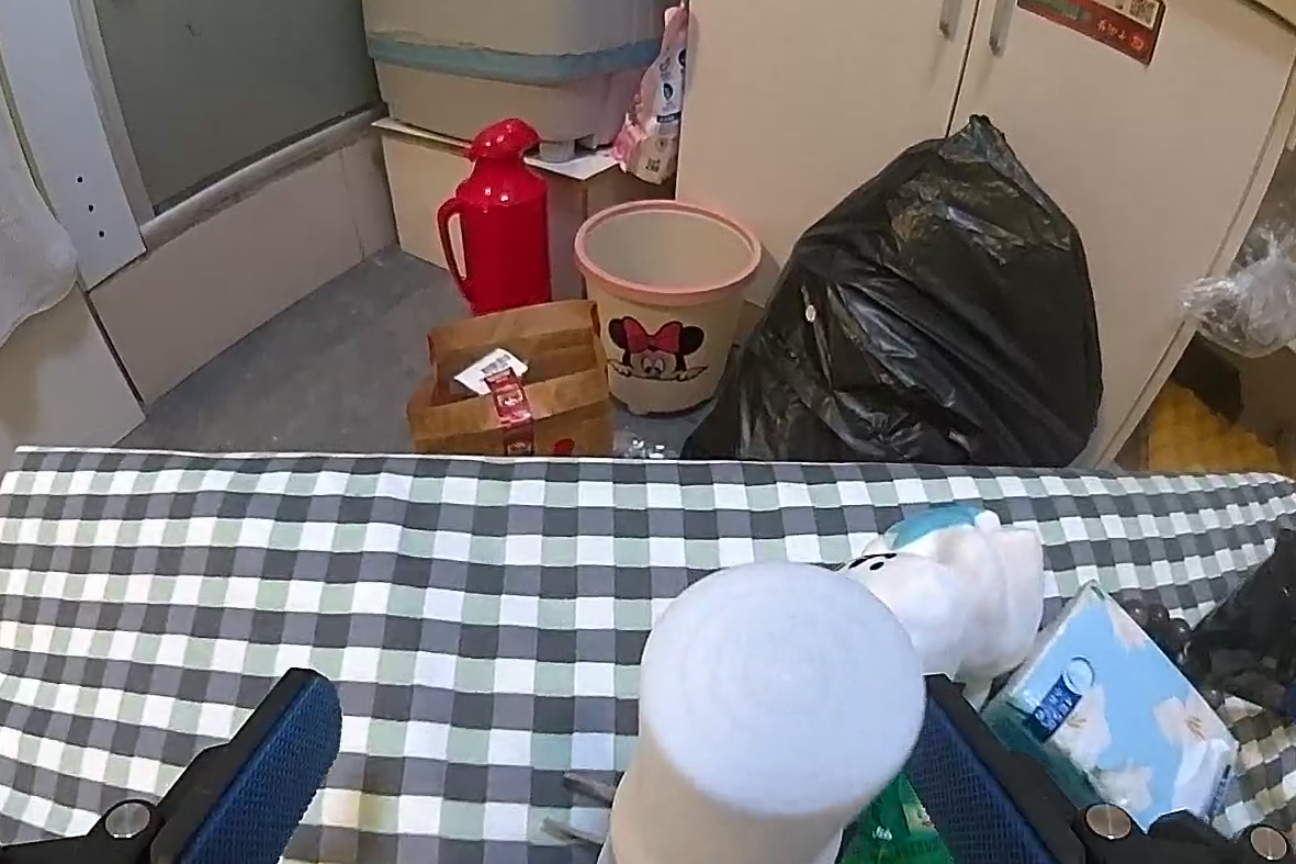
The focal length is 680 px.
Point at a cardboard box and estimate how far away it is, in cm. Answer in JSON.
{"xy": [560, 408], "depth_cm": 62.1}
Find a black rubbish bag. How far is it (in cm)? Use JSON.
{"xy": [931, 328], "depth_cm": 61.0}
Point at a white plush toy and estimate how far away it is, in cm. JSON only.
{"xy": [961, 576], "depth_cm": 13.7}
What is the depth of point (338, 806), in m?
0.14
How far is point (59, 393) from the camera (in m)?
0.77
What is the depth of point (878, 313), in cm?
63.1
